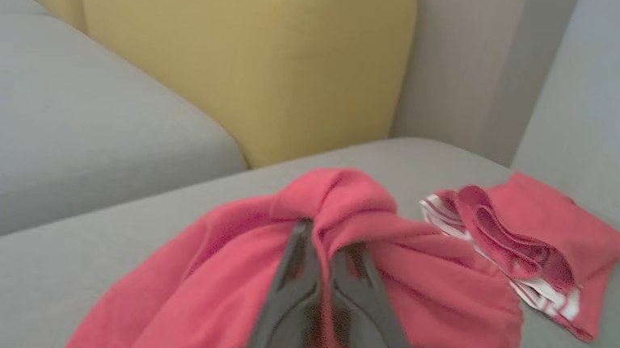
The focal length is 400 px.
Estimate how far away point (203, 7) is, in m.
0.734
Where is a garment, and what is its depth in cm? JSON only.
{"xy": [551, 245], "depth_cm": 34.6}
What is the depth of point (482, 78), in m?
0.716
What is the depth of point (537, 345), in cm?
31.0
